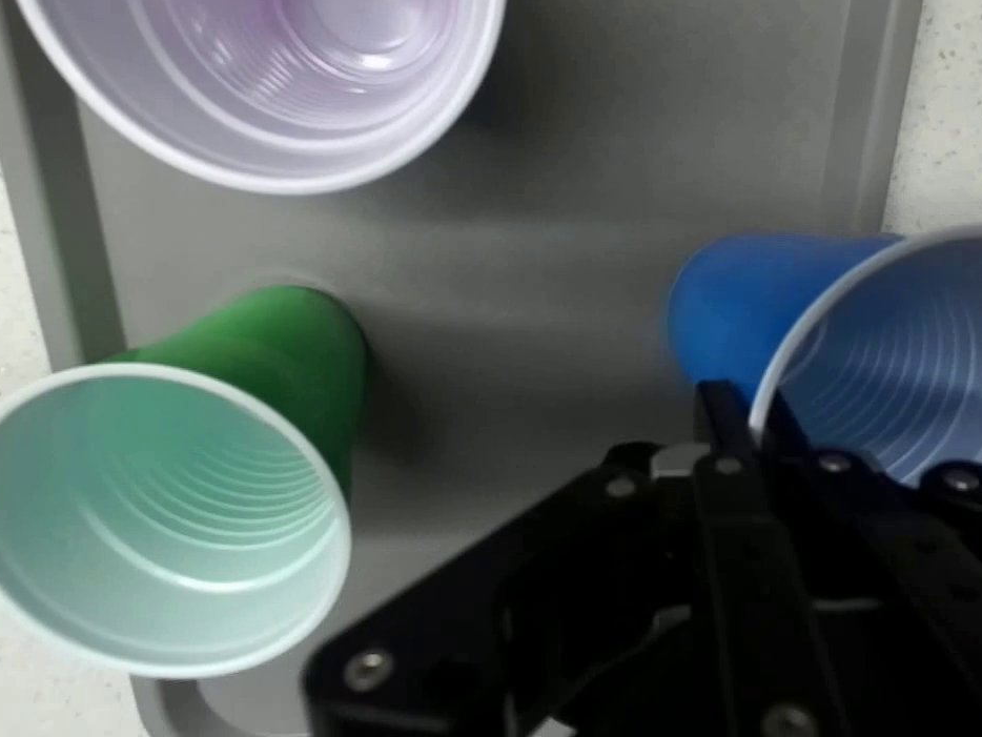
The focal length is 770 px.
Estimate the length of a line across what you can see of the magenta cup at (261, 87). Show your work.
Physical size: about 7.8 cm
Opposite edges: (73, 87), (476, 87)
Size in the image = 476 - 73 = 403 px
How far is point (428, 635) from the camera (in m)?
0.090
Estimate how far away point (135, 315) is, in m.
0.288
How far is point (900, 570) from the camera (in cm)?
9.2
